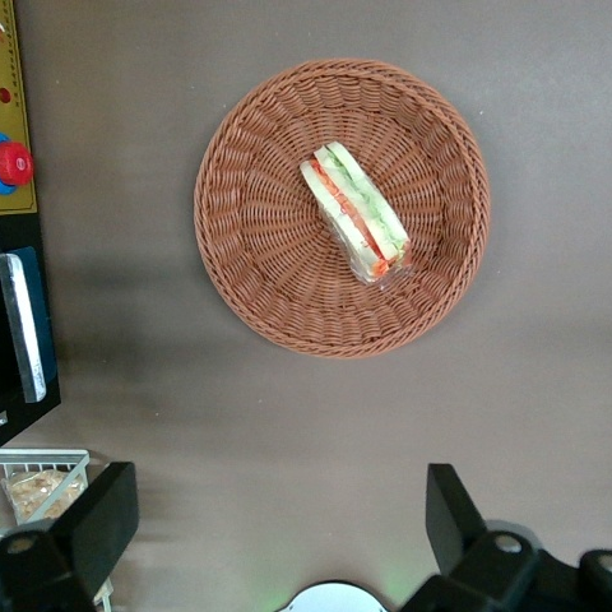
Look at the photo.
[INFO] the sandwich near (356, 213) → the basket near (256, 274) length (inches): 6.0
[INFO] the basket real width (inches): 11.5
